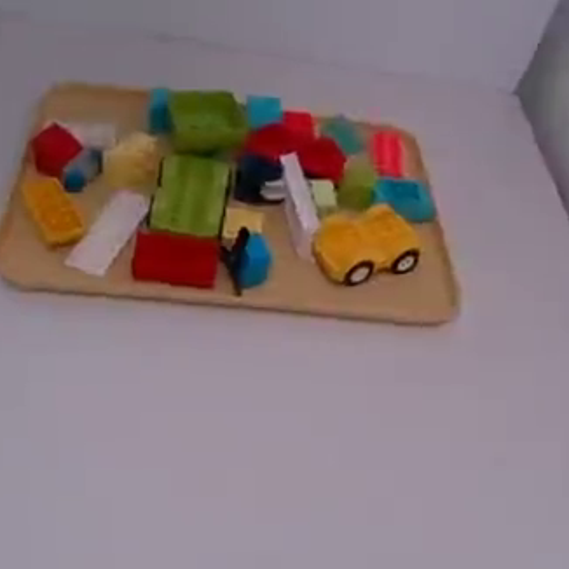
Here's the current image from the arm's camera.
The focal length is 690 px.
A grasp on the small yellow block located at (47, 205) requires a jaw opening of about 34 millimetres.
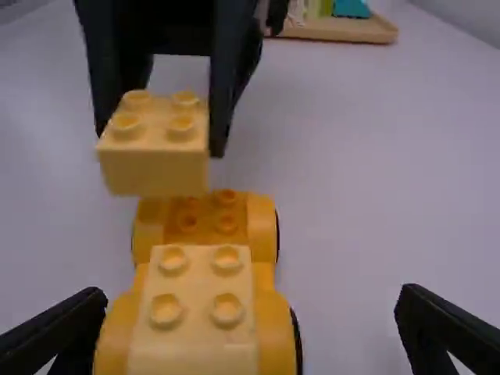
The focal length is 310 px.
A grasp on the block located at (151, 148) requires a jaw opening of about 32 millimetres.
